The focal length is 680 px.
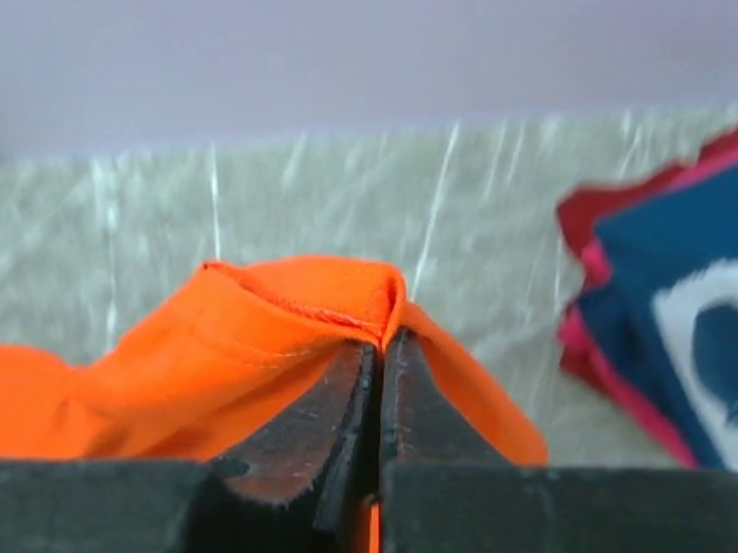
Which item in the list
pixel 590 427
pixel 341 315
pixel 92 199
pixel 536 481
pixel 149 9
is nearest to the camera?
pixel 536 481

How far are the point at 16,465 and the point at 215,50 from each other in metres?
0.598

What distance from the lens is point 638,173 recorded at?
0.596m

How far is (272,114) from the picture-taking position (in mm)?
650

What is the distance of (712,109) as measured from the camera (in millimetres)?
618

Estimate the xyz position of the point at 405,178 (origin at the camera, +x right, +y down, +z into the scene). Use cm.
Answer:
(3.4, -9.1, 62.9)

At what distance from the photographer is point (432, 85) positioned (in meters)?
0.614

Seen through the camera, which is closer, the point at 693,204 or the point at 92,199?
the point at 693,204

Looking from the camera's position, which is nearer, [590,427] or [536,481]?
[536,481]

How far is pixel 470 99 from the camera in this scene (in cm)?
62.8

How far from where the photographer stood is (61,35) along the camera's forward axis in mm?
574

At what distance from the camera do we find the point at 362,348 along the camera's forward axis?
0.429 feet

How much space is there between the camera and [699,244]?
0.429m

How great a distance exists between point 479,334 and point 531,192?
0.146 metres

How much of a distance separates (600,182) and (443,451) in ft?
1.847

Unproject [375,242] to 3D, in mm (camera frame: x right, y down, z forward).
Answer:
(7, -30, 601)

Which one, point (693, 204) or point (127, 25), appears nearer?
point (693, 204)

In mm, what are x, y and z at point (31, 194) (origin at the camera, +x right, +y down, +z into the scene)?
(-331, -81, 684)

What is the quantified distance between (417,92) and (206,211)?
0.225m

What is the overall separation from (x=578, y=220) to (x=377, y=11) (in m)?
0.240

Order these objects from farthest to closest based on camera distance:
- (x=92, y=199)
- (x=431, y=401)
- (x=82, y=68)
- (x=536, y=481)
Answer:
(x=92, y=199)
(x=82, y=68)
(x=431, y=401)
(x=536, y=481)

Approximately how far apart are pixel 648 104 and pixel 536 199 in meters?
0.153

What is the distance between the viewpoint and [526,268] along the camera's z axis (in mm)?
568
